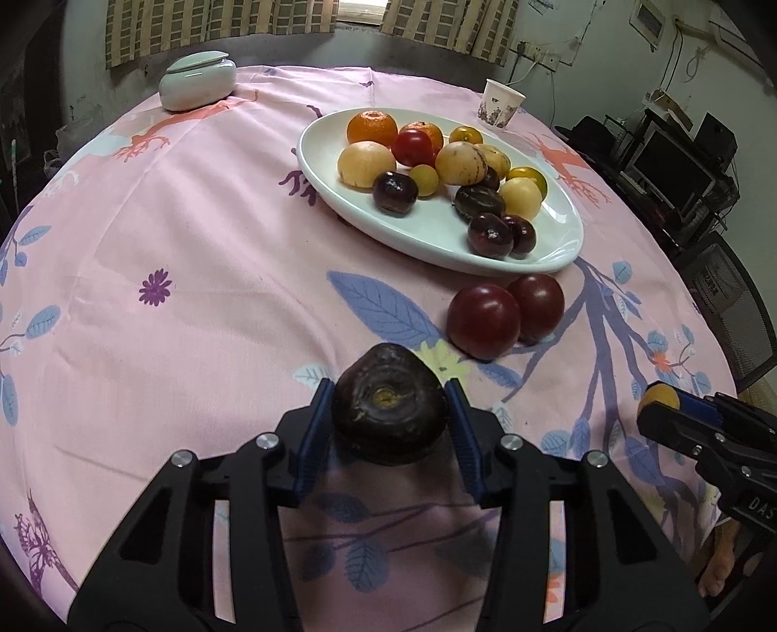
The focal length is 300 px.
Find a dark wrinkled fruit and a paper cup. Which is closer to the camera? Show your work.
Dark wrinkled fruit: pixel (389, 404), depth ≈ 10.6 cm
Paper cup: pixel (500, 101), depth ≈ 37.6 cm
Compare the depths: 10.6 < 37.6
Answer: dark wrinkled fruit
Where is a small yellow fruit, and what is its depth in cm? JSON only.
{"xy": [363, 161], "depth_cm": 20.0}
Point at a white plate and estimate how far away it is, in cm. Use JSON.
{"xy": [435, 224], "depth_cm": 21.0}
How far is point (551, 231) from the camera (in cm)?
23.5
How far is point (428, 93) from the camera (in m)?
0.480
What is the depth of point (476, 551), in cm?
9.4
